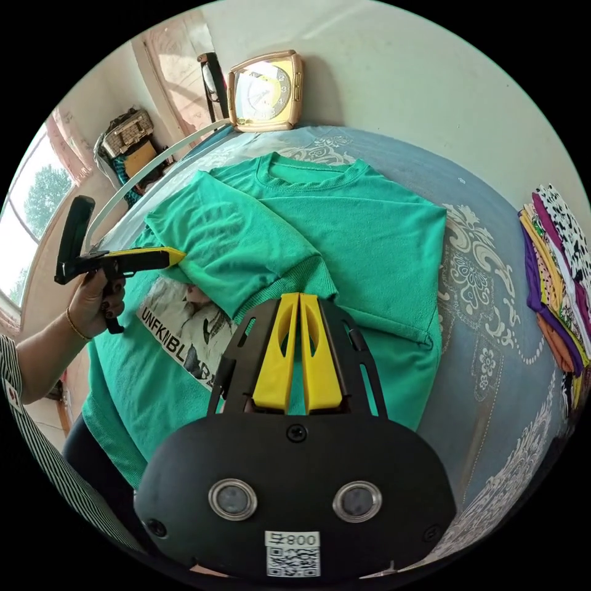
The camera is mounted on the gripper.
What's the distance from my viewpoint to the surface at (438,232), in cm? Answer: 19.2 cm
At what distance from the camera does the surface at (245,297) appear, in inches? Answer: 7.4 in
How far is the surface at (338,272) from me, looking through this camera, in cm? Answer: 19.5 cm
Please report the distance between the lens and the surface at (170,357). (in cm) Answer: 18.4 cm
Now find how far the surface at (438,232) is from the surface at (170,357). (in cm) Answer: 41.7 cm
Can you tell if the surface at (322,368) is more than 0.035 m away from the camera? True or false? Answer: True
